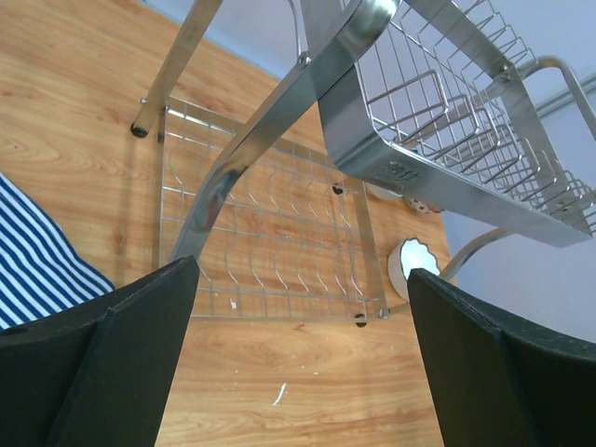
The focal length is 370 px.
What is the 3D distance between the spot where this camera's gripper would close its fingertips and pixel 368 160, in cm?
6.4

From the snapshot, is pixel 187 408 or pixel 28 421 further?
pixel 187 408

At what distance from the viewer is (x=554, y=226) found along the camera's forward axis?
0.315 m

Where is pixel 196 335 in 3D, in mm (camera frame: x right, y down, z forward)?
(-135, 136, 453)

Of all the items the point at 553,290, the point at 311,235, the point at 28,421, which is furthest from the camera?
the point at 553,290

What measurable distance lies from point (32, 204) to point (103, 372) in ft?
1.248

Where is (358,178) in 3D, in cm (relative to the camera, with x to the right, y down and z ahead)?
(2.8, -2.5, 18.9)

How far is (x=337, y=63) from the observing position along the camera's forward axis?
17.2cm

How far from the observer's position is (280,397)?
495 mm

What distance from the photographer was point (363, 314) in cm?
65.8

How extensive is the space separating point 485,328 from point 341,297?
556 mm

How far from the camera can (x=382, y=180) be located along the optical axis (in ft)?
0.631

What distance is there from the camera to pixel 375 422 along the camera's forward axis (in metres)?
0.583

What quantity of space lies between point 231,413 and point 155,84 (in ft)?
1.341

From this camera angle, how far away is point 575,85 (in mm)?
419

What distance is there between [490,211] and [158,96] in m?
0.395

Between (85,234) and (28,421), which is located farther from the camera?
(85,234)

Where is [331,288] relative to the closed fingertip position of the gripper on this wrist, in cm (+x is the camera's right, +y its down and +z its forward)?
(4.8, 8.8, 48.1)

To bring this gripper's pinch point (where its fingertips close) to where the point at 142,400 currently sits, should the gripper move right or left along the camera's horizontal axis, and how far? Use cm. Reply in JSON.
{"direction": "left", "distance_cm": 4.6}

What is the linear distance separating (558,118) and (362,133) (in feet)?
3.086

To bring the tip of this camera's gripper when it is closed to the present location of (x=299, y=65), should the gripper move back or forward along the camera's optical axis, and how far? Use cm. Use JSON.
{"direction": "forward", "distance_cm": 2.8}

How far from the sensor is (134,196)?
0.470 m

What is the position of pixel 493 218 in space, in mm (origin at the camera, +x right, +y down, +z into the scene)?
(142, -6, 272)

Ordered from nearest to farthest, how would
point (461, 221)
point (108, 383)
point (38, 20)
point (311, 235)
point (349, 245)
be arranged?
point (108, 383) < point (38, 20) < point (311, 235) < point (349, 245) < point (461, 221)

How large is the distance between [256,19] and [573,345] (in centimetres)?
73.6

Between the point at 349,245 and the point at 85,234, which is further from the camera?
the point at 349,245

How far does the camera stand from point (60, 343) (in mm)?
68
